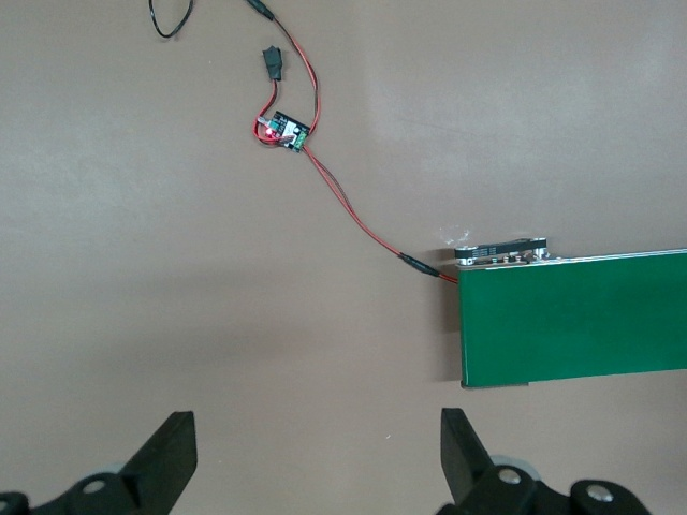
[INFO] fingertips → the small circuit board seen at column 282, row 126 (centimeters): 43.6
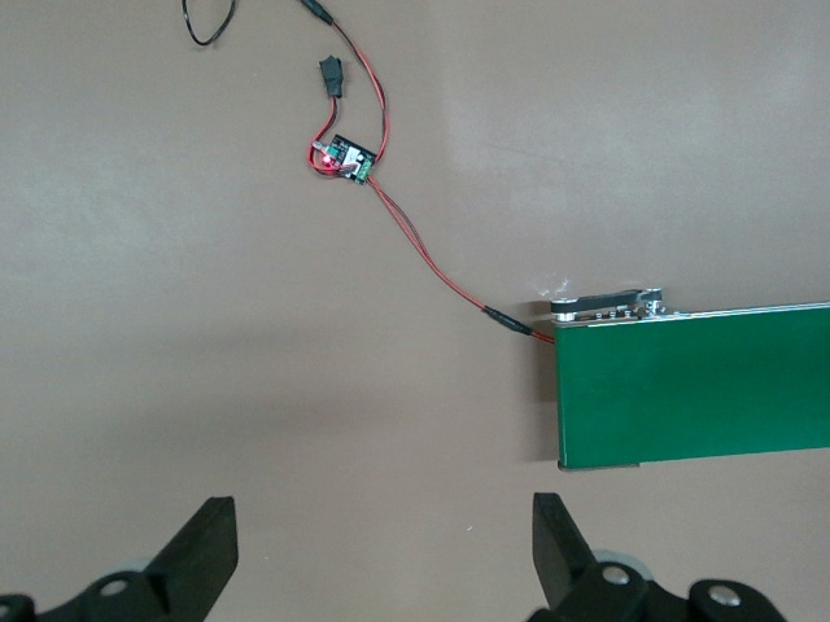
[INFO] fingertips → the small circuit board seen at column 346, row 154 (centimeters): 43.4
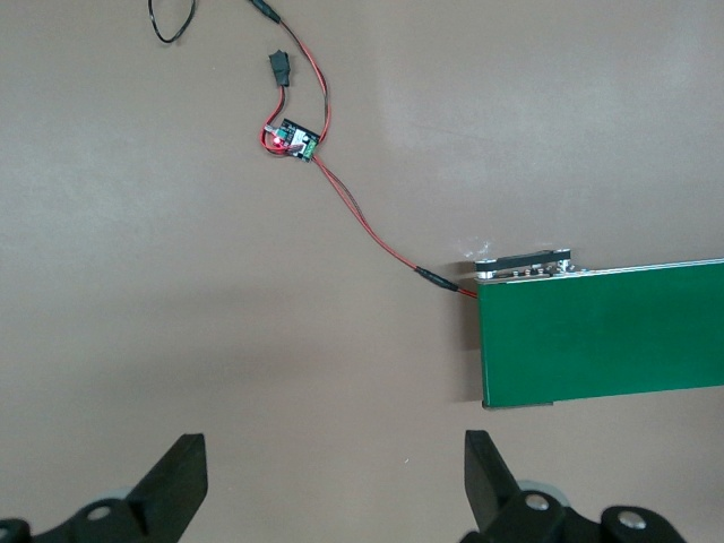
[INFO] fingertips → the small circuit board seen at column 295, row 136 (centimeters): 43.5
